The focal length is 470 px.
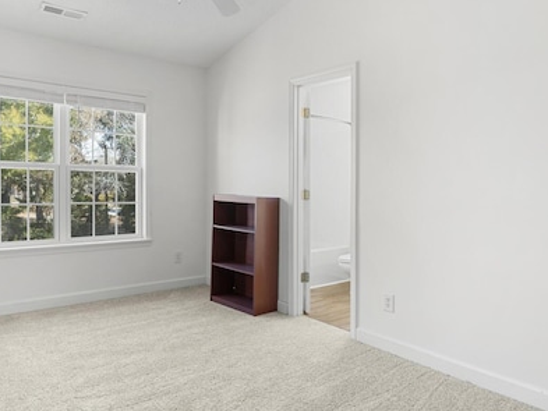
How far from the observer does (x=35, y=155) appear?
4015mm

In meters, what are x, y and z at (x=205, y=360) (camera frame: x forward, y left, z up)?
(3.05, 0.45, -1.01)

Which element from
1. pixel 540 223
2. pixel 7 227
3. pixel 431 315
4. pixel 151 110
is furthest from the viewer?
pixel 151 110

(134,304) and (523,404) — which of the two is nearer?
(523,404)

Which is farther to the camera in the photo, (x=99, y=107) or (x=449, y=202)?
(x=99, y=107)

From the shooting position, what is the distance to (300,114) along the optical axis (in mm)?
4036

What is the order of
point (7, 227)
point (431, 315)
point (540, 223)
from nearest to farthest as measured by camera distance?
1. point (540, 223)
2. point (431, 315)
3. point (7, 227)

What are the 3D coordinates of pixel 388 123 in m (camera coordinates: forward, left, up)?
(3.30, -0.78, 0.57)

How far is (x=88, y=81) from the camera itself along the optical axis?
13.9 feet

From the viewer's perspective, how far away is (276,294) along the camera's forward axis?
4.27 meters

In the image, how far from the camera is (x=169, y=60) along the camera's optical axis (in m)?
4.75

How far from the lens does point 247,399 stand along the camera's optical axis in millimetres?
2531

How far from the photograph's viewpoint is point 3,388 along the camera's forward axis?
2525 mm

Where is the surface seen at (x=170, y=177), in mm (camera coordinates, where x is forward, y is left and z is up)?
(4854, 1093, 295)

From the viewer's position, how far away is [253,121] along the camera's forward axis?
14.5 ft

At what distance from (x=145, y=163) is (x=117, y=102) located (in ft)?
2.17

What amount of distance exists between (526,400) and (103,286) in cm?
347

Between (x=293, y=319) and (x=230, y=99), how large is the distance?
7.33 feet

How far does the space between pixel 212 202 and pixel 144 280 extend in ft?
3.49

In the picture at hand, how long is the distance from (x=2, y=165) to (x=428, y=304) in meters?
3.52

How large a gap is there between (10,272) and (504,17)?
4054mm

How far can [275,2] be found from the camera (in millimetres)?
3939

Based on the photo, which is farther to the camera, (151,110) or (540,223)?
(151,110)
